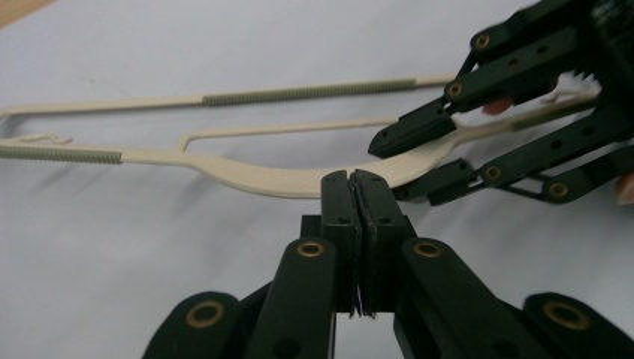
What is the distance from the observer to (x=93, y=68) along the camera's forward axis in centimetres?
23.8

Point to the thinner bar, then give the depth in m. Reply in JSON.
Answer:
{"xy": [307, 91], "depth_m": 0.231}

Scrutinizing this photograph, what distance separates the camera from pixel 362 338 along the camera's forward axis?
0.164m

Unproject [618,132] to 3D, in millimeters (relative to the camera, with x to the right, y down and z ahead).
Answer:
(105, -17, 113)

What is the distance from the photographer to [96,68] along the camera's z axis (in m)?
0.238

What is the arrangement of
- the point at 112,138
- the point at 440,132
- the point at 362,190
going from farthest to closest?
1. the point at 112,138
2. the point at 440,132
3. the point at 362,190

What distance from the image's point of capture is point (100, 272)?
0.575ft

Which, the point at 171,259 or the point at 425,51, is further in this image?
the point at 425,51

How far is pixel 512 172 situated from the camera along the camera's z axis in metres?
0.128

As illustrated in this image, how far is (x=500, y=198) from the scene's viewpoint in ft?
0.653

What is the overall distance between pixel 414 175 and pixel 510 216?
3.67 inches

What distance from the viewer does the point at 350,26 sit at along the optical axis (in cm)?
26.3

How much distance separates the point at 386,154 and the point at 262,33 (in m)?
0.160

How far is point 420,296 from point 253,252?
135mm

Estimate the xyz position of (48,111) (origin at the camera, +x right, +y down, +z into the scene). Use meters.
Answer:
(-0.183, -0.046, 0.219)

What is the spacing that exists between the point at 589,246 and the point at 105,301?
0.889 feet

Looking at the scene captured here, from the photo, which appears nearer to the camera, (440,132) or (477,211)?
(440,132)

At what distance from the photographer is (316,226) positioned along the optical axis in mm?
87
